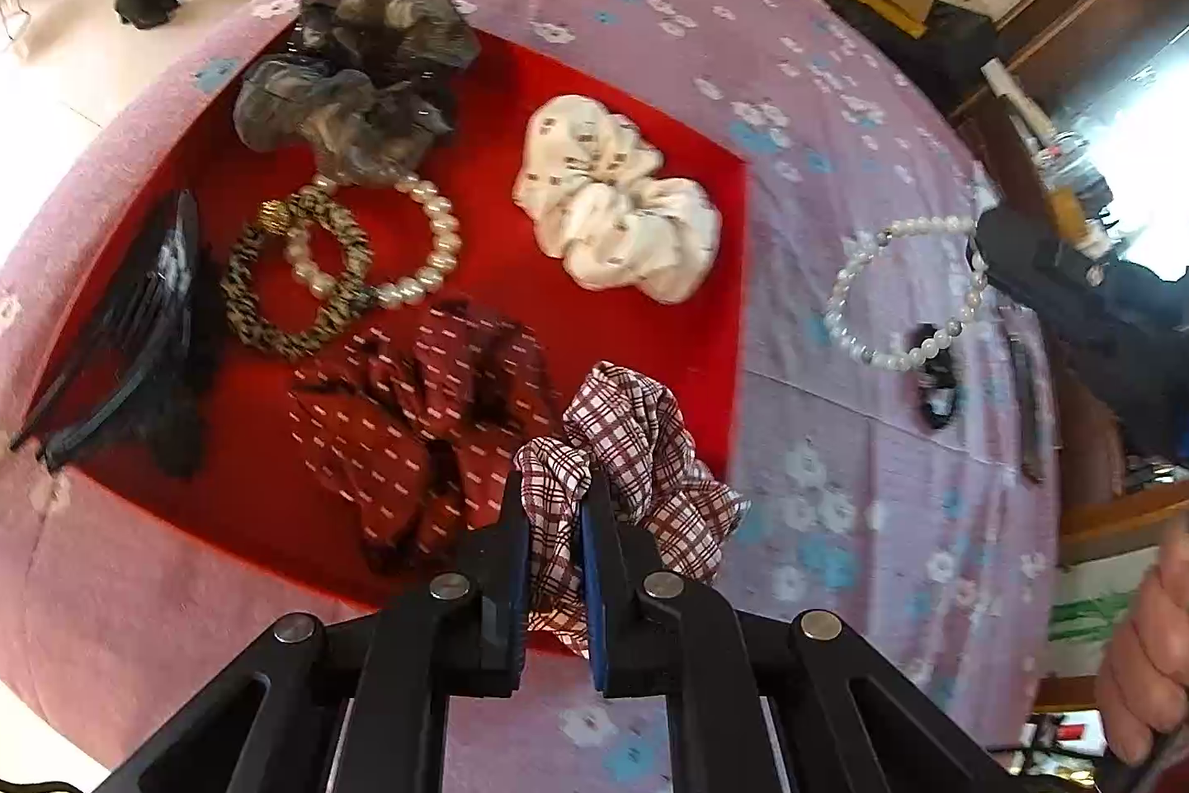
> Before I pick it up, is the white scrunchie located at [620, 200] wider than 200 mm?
no
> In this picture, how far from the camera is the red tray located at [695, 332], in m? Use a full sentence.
From where the picture was taken, the red tray located at [695, 332] is about 0.223 m away.
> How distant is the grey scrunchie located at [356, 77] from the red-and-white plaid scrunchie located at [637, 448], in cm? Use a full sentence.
Between the red-and-white plaid scrunchie located at [637, 448] and the grey scrunchie located at [356, 77], the distance is 16.4 cm.
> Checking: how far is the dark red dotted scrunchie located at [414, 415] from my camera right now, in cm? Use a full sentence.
Looking through the camera, the dark red dotted scrunchie located at [414, 415] is about 14.2 cm away.
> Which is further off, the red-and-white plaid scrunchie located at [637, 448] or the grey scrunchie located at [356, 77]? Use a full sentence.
In this photo, of the red-and-white plaid scrunchie located at [637, 448] and the grey scrunchie located at [356, 77], the more distant one is the grey scrunchie.
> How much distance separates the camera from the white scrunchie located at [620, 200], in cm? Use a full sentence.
Relative to the camera, the white scrunchie located at [620, 200] sits at a depth of 20.2 cm.
